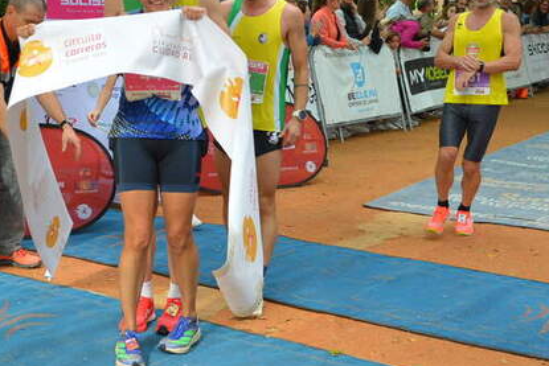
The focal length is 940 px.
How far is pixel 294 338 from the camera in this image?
17.1 feet

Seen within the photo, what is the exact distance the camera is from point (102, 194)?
751 cm

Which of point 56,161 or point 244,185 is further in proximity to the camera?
point 56,161

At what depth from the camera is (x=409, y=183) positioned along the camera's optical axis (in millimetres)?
9874

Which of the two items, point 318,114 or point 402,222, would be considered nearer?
point 402,222

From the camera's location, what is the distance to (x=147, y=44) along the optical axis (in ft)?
14.7

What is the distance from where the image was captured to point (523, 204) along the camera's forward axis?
890cm

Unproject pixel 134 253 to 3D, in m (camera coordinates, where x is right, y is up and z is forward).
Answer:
(-0.69, -0.34, 4.59)

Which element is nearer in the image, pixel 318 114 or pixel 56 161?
pixel 56 161

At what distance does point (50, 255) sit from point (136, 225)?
94 centimetres

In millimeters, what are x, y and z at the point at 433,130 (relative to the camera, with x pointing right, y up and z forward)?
(2295, 784, 13907)

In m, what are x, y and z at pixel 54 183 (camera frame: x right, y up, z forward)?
(-1.22, 0.00, 5.16)

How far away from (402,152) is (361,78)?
1.64 meters

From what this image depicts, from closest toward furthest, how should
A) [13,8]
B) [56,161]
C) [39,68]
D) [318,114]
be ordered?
[39,68]
[13,8]
[56,161]
[318,114]

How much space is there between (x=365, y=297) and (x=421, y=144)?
269 inches

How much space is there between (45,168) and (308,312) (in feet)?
5.85

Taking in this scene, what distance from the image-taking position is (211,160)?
8762 millimetres

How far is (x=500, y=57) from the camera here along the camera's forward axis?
7291 mm

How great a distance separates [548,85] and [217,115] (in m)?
17.5

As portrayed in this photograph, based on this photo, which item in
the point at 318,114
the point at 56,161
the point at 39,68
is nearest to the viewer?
the point at 39,68

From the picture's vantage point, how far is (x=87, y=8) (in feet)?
28.2

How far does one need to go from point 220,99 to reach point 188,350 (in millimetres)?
1299

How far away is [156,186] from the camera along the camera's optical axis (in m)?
4.58
